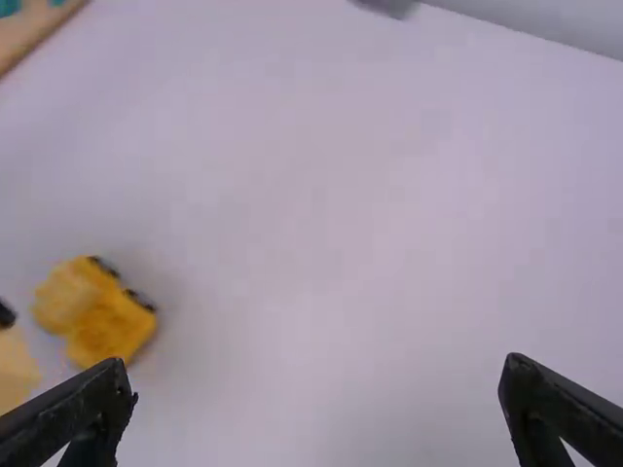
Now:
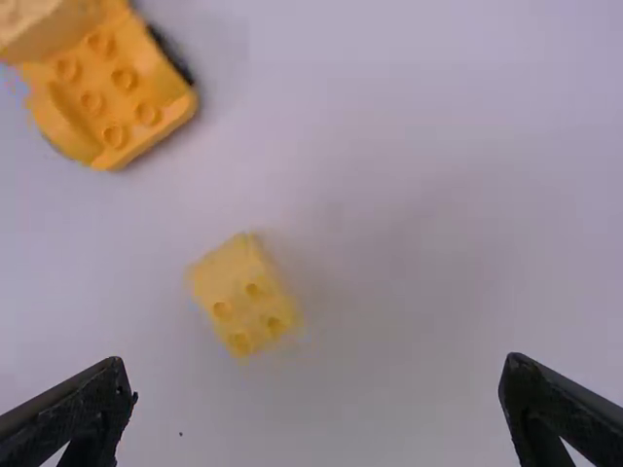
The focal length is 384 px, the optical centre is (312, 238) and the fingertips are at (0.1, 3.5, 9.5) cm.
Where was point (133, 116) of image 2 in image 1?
[121, 340]
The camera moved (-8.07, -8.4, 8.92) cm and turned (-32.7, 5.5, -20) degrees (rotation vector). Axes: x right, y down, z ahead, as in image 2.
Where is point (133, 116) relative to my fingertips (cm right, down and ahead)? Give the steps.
Match in image 1: (121, 340)
Lens distortion: small
With the camera's turn undone = (121, 340) rotated by (32.7, -5.5, 20) degrees = (72, 28)
Shift in y = 28 − 116 = -88 px
Pixels from centre = 28 − 238 = -210 px
Depth = (focal length × move down − pixels from centre × move ahead) / shift = (384 × (-8.4) − (-210) × 8.92) / (-88) = (-3225.6 − (-1873.2)) / (-88) = -1352.4 / (-88) = 15.4 cm
Right of the camera = (x − centre x) × depth / focal length = (133 − 312) × 15.4 / 384 = -7.2 cm
Down from the camera = (y − centre y) × depth / focal length = (116 − 238) × 15.4 / 384 = -4.9 cm
From the fingertips = (right, down, depth) − fingertips = (-7.2, -4.9, 15.4) − (0.1, 3.5, 9.5) = (-7.3, -8.4, 5.9) cm
Between the fingers? no
